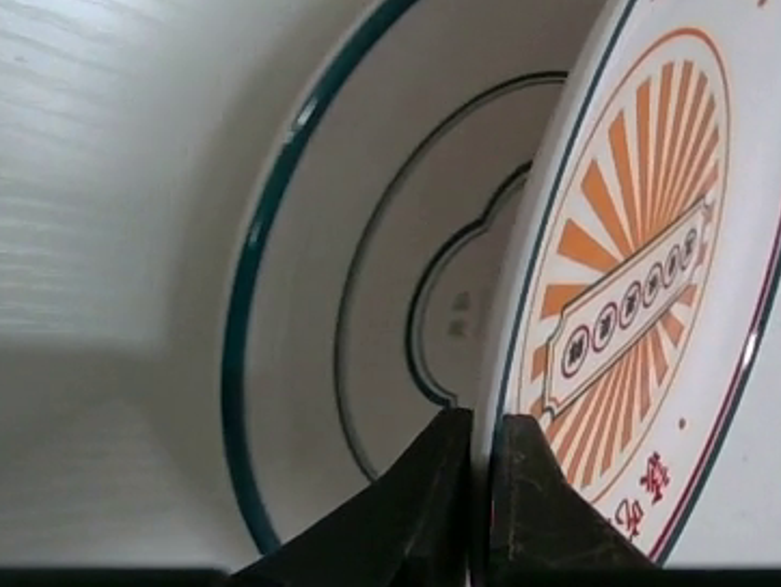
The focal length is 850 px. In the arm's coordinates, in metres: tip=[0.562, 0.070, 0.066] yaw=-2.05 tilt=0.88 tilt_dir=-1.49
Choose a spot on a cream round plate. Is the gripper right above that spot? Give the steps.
Cream round plate: at (669, 167)
Spot straight below the gripper: (337, 348)
Error right in the image ≈ 0.075 m
Error up in the image ≈ 0.030 m
Image right, in the arm's axes = (cos(yaw), sin(yaw)) = (cos(-2.05), sin(-2.05)) = (-0.461, -0.887)
Image up, in the arm's axes = (-sin(yaw), cos(yaw)) = (0.887, -0.461)
Move = error right × image right + error up × image up = 0.075 × (-0.461, -0.887) + 0.030 × (0.887, -0.461) = (-0.008, -0.080) m
New position = tip + move = (0.562, 0.070) + (-0.008, -0.080) = (0.554, -0.010) m
Distance to move = √((-0.008)² + (-0.080)²) = 0.080 m
Lined up (within 0.02 m)? 0.080 ≥ 0.02, so no
